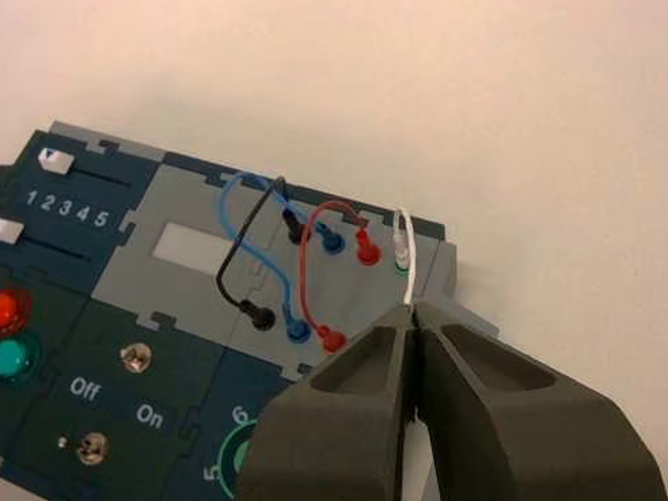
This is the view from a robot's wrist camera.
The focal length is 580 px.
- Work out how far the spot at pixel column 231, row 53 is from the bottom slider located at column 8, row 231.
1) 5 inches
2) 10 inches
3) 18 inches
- 2)
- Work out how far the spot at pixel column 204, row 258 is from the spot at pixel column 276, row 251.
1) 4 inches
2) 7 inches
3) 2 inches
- 3)
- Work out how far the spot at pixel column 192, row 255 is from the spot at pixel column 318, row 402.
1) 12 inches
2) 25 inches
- 1)
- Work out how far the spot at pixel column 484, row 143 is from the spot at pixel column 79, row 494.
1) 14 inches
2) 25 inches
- 1)
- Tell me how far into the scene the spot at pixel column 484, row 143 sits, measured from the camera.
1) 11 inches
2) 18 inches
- 2)
